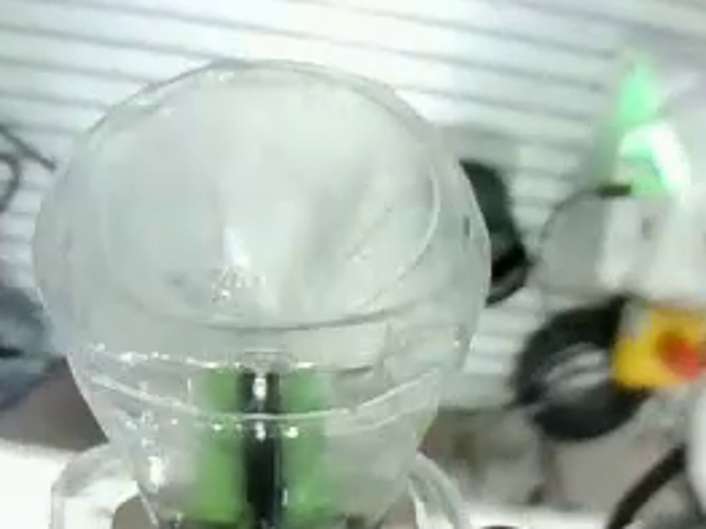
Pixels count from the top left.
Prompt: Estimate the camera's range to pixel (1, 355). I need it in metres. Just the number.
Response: 0.91

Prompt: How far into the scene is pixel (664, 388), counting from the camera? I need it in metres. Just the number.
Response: 0.90

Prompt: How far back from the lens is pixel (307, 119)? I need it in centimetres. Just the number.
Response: 12

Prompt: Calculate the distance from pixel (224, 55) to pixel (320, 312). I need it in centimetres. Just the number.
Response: 69

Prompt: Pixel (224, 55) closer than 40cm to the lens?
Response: No.

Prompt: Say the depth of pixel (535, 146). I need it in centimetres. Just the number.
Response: 83

